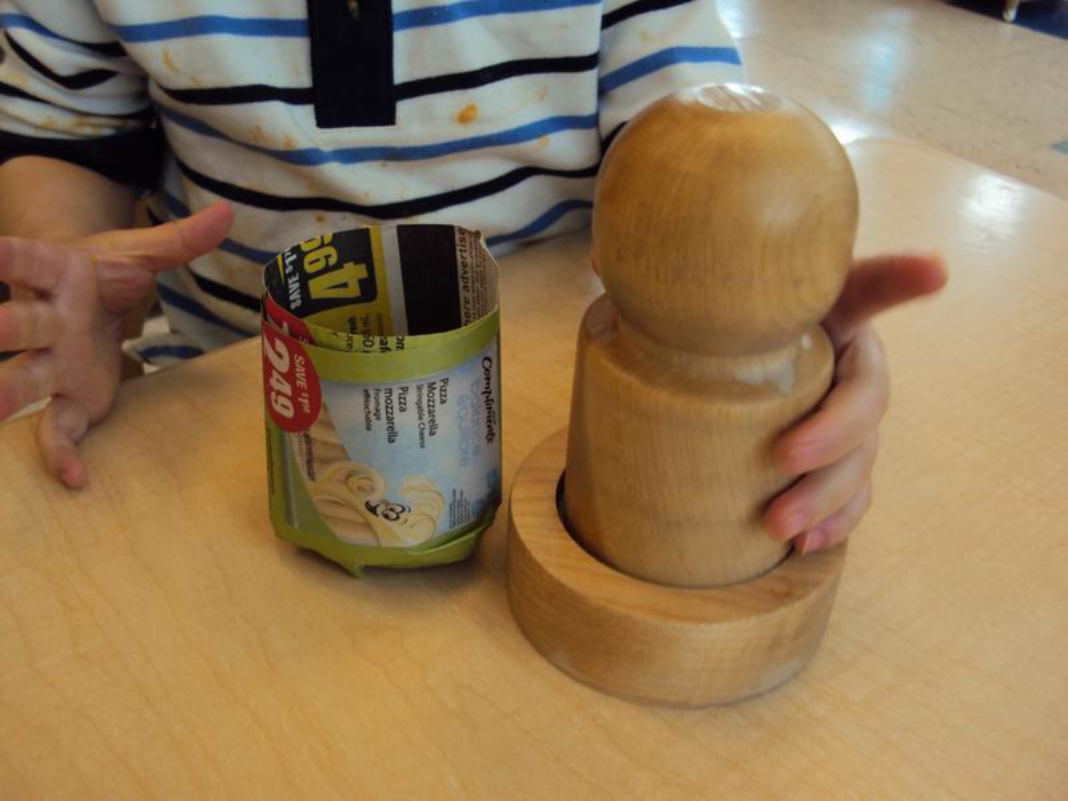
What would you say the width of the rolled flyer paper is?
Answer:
56 millimeters
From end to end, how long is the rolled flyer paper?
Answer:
81 millimeters
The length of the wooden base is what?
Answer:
72 millimeters
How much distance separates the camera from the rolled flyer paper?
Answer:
391 millimeters
